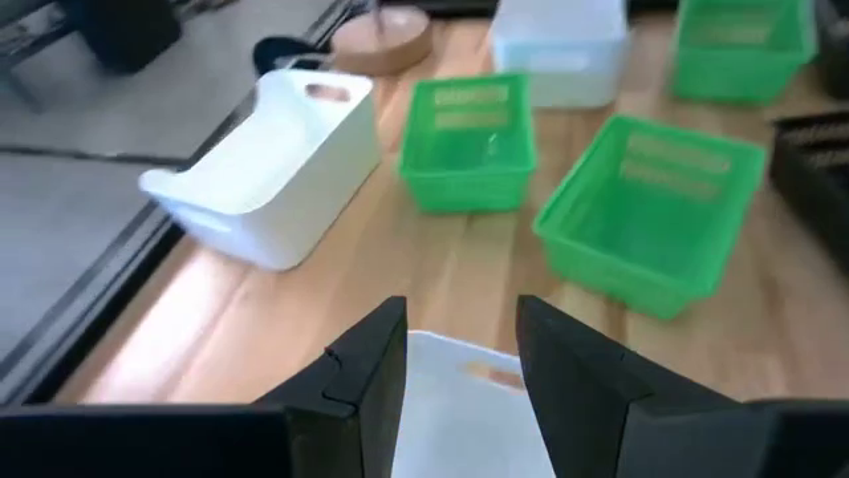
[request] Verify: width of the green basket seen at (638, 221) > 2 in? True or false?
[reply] true
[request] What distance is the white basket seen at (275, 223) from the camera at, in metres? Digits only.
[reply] 0.336
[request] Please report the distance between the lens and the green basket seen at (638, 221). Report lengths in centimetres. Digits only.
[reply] 35.6
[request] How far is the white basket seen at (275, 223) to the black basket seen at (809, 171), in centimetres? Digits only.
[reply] 40.5
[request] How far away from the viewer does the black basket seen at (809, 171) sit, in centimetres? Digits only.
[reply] 31.4
